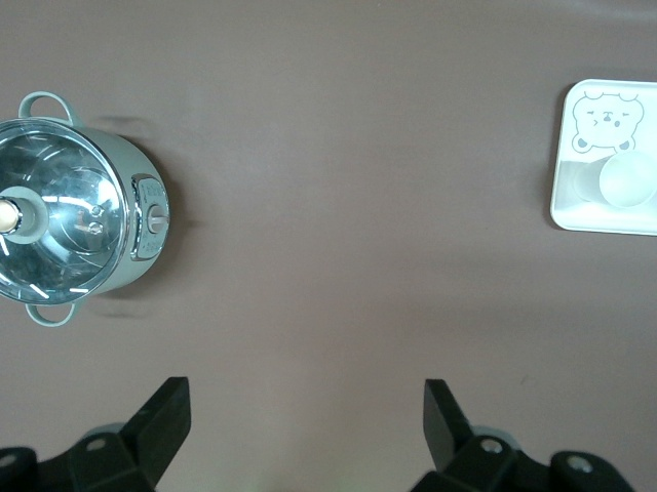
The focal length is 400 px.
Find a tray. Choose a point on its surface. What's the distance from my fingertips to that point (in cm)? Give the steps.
Where the fingertips would meet: at (306, 400), depth ≈ 16.4 cm
Tray: at (571, 208), depth ≈ 59.8 cm
Ahead = object depth - fingertip depth = 59.8 - 16.4 = 43.4 cm
Right of the fingertips ≈ 37.3 cm
Down from the fingertips ≈ -12.6 cm
Straight-line distance = √(ahead² + right² + down²) = √(43.4² + 37.3² + (-12.6)²) = 58.6 cm
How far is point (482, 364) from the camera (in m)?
0.64
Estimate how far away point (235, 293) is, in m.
0.65
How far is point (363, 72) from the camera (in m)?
0.60
